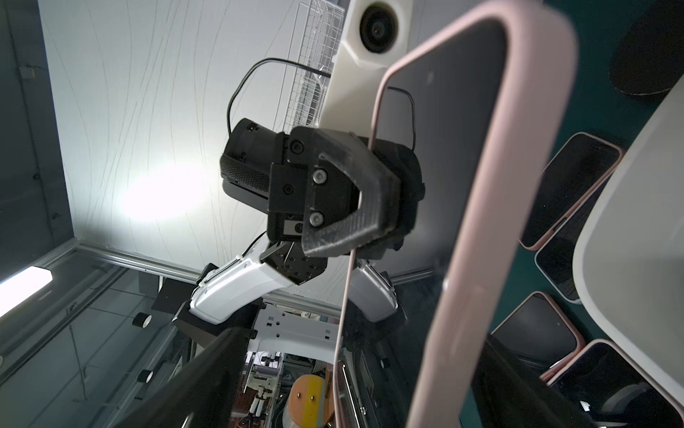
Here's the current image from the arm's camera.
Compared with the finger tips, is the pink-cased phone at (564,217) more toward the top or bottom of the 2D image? top
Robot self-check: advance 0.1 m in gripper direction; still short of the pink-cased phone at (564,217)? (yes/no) yes
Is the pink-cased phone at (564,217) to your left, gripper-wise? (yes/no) no
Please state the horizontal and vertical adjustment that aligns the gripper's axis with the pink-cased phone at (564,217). right 0.270 m, then down 0.056 m
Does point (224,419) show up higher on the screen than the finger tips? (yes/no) no
